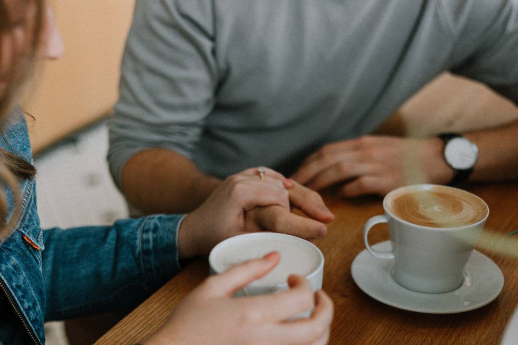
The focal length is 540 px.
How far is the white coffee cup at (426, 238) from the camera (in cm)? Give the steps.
Endpoints: (363, 227), (483, 226)
Physical size ~ 15.0 cm
Size in pixels = sqrt((483 - 363)**2 + (227 - 226)**2) = 120 px
Depth = focal length * physical size / size in pixels = 540 * 15.0 / 120 = 67.5 cm
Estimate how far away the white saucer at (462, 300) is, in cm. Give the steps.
Endpoints: (353, 281), (504, 284)
Physical size ~ 19.3 cm
Size in pixels = sqrt((504 - 353)**2 + (284 - 281)**2) = 151 px
Depth = focal length * physical size / size in pixels = 540 * 19.3 / 151 = 69.0 cm
